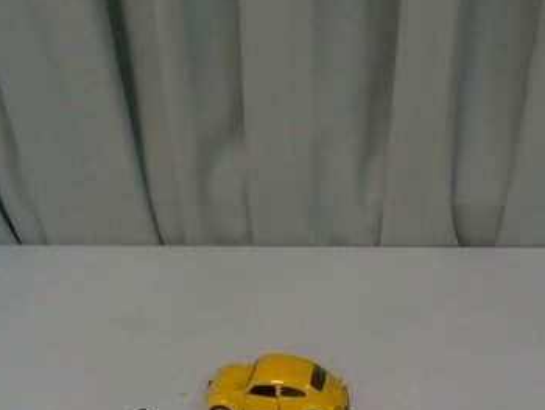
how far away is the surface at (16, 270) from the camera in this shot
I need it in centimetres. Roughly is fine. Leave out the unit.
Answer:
68
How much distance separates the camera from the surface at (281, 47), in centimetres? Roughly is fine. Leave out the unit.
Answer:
57
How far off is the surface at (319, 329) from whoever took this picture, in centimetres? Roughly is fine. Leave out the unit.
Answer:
55
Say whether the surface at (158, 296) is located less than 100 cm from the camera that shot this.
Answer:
yes
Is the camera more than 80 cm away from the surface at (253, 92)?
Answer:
no
